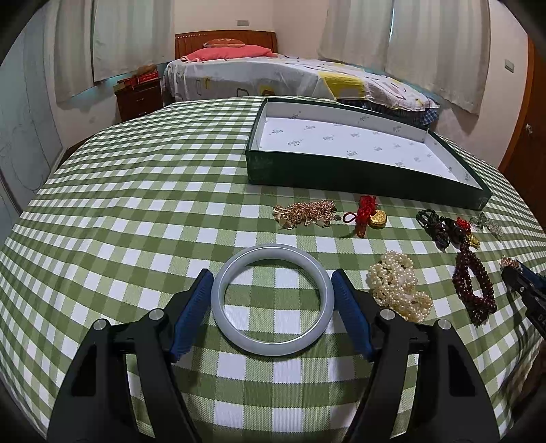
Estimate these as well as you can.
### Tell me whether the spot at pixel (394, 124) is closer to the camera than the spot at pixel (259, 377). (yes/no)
no

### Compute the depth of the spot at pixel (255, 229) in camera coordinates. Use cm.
15.7 cm

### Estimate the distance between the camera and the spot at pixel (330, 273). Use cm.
13.3 cm

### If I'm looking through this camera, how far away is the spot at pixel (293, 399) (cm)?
7.7 cm

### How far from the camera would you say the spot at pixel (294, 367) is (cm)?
9.0 cm

